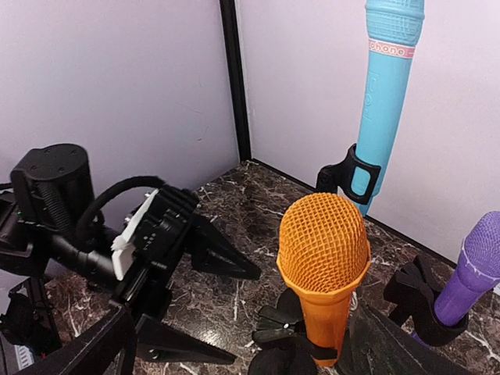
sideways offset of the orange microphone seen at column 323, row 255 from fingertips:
right: 3.5 cm
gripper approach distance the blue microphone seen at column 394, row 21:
10.6 cm
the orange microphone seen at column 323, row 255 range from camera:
11.0 cm
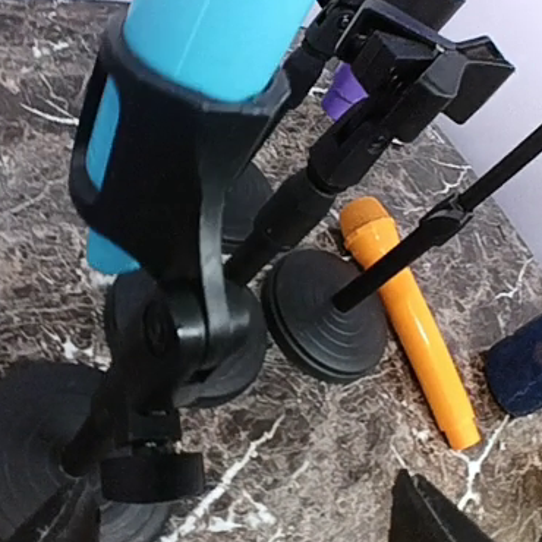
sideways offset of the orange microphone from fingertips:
right: 11.2 cm
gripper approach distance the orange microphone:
32.0 cm
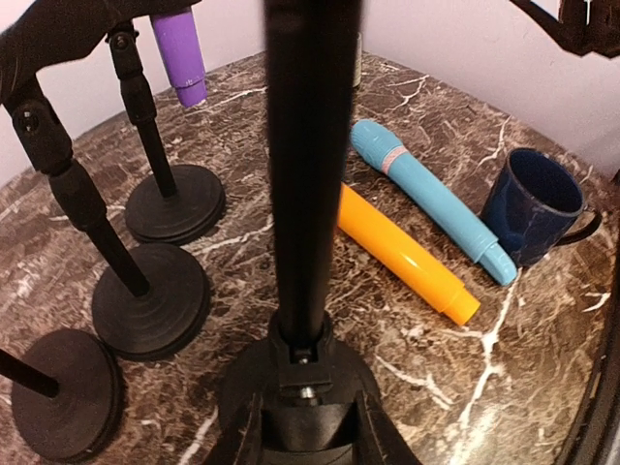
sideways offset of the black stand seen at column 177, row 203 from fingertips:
left: 12.5 cm
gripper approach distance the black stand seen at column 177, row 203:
23.1 cm
